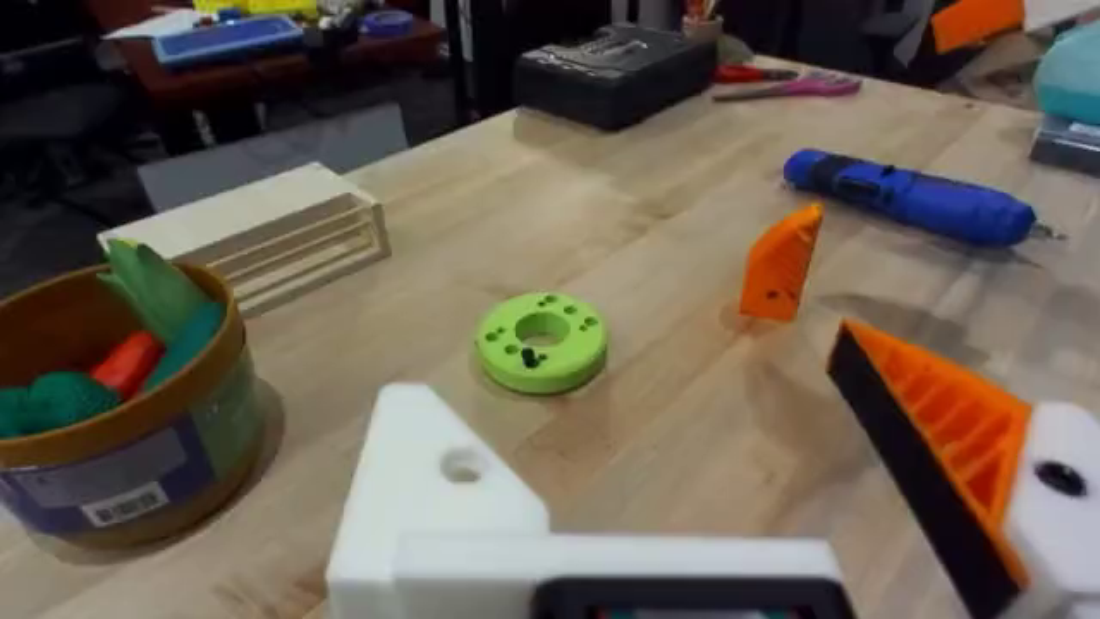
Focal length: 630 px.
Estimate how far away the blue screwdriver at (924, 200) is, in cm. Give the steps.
Physical size ≈ 4.3 cm
Endpoints: (919, 225), (930, 176)
Apparent size = √((930 - 919)² + (225 - 176)²) = 50 px
Distance from the camera = focal length × physical size / apparent size = 630 × 4.3 / 50 = 54.2 cm
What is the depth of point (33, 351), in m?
0.343
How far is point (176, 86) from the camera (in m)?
1.259
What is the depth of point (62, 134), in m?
2.078
